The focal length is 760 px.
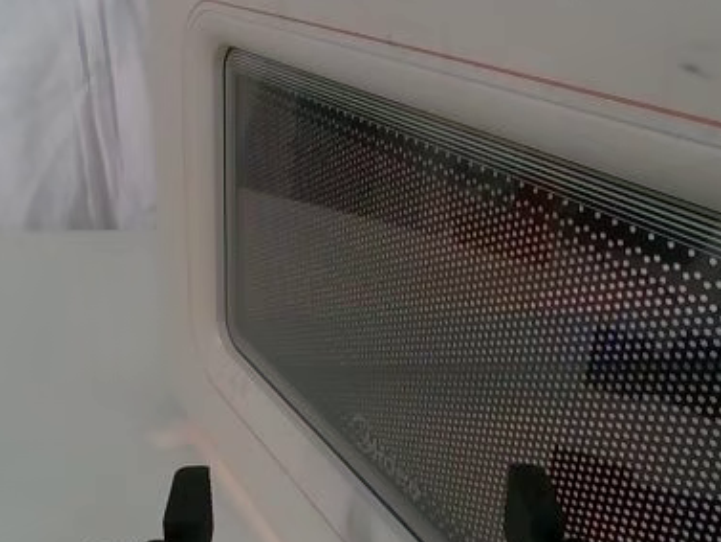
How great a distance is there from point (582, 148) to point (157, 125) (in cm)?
22.8

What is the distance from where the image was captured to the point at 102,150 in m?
0.67

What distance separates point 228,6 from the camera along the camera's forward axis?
0.26 m

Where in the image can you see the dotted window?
(538,345)

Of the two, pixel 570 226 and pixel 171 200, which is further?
pixel 171 200

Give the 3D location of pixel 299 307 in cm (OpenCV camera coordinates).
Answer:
(-2.2, 1.3, 27.1)

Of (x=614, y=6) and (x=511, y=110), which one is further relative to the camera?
(x=511, y=110)

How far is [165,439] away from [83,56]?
39.7 cm

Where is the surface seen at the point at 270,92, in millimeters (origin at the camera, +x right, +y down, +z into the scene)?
(-31, -60, 253)

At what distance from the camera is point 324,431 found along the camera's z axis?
27.1 centimetres

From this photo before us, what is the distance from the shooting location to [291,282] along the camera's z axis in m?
0.27

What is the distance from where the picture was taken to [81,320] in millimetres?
480

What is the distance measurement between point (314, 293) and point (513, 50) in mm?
124

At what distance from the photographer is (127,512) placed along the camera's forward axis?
33.8 centimetres

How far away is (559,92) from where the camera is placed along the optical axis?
153mm

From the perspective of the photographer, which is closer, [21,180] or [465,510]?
[465,510]

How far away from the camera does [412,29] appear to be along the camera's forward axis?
0.603ft
